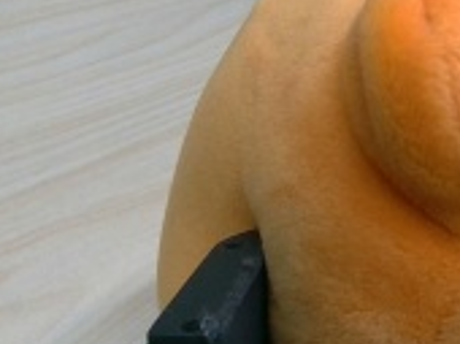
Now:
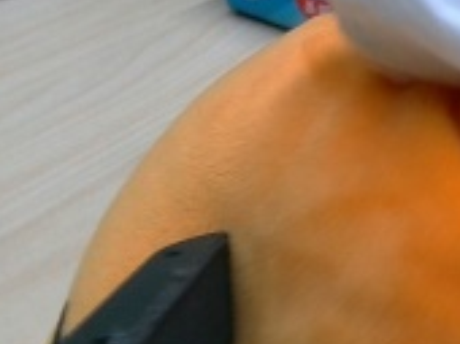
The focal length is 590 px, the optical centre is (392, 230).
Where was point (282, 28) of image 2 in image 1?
hidden
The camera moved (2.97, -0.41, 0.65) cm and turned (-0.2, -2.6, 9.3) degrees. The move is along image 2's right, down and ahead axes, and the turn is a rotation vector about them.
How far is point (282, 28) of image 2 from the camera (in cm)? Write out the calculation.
Same point in image 1: hidden, so can't triangulate
Depth by eye ≈ 36.2 cm
